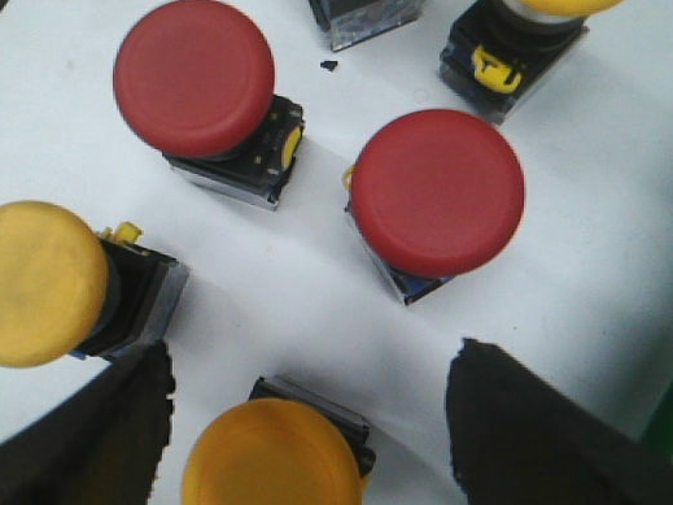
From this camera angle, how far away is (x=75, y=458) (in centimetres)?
7.9

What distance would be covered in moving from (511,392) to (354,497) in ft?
0.171

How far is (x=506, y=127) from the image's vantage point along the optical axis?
219mm

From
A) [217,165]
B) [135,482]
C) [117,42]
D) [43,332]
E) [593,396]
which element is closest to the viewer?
[135,482]

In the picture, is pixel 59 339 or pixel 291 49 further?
pixel 291 49

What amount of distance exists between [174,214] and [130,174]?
0.022 m

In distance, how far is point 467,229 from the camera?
139 mm

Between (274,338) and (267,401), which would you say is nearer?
(267,401)

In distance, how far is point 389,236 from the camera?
14.0 cm

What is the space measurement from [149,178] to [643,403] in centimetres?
17.8

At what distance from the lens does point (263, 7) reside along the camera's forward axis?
0.228 meters

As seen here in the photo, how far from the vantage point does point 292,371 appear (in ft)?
0.689

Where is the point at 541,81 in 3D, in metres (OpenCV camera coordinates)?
(0.065, -0.054, 0.204)

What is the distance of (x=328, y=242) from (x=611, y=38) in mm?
119

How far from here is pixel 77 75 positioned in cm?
22.6

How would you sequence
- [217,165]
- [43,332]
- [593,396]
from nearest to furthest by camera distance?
[43,332]
[217,165]
[593,396]

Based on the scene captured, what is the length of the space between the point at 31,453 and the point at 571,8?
141 mm

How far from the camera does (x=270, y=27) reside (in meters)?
0.227

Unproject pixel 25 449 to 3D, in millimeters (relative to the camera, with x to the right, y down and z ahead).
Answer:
(-38, 24, 78)

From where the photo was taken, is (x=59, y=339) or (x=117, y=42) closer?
(x=59, y=339)

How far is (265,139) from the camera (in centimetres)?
18.1

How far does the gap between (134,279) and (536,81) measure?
13.2cm

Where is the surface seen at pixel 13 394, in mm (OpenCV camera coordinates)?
(-108, 47, 212)
